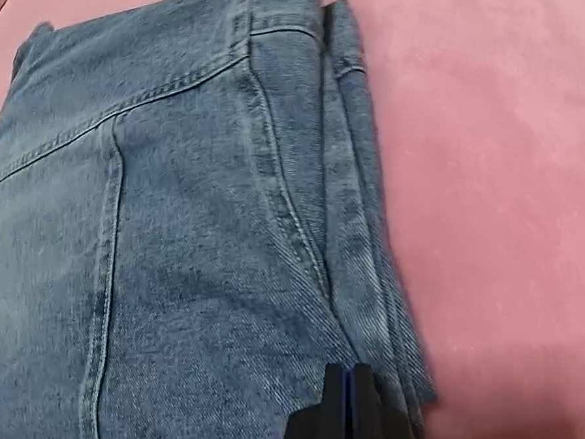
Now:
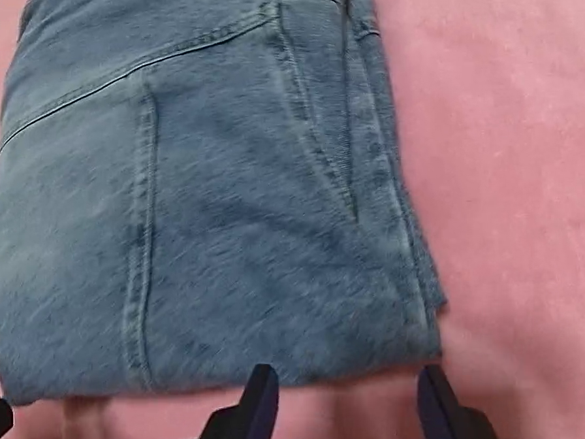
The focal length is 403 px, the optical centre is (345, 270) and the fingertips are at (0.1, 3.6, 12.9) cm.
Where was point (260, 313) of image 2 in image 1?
[217, 403]
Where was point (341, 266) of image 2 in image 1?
[307, 357]
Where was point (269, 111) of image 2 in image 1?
[230, 168]
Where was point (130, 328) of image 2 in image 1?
[87, 405]
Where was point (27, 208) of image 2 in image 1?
[0, 263]
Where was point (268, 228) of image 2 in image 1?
[228, 305]
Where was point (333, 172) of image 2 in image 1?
[300, 240]
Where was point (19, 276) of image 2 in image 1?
out of view
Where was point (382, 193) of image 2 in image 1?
[358, 264]
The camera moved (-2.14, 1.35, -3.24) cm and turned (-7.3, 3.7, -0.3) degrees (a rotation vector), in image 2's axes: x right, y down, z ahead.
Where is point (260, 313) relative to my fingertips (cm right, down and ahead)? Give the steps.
In image 1: (217, 403)
Lens distortion: too large to triangulate
Depth by eye: about 18.6 cm
Right of the camera = (x - centre x) * depth / focal length = (260 - 345) * 18.6 / 403 = -3.9 cm
Down from the camera = (y - centre y) * depth / focal length = (313 - 270) * 18.6 / 403 = 2.0 cm
Offset = (right, down, depth) - fingertips = (-3.9, 2.0, 18.6) - (0.1, 3.6, 12.9) = (-4.0, -1.6, 5.7) cm
Between the fingers? no
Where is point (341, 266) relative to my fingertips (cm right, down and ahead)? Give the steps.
In image 1: (307, 357)
Lens distortion: small
Without the rotation = (307, 357) rotated by (7.3, -3.7, 0.3) degrees = (281, 305)
Disparity in x = 281 - 341 = -60 px
Pixels from centre = 281 - 345 = -64 px
Depth = (focal length * move right - pixels from centre * move ahead) / disparity = (403 * (-2.14) - (-64) * (-3.24)) / (-60) = (-862.42 - 207.36) / (-60) = -1069.78 / (-60) = 17.8 cm
Right of the camera = (x - centre x) * depth / focal length = (341 - 345) * 17.8 / 403 = -0.2 cm
Down from the camera = (y - centre y) * depth / focal length = (266 - 270) * 17.8 / 403 = -0.2 cm
Offset = (right, down, depth) - fingertips = (-0.2, -0.2, 17.8) - (0.1, 3.6, 12.9) = (-0.3, -3.8, 4.9) cm
Between the fingers? no
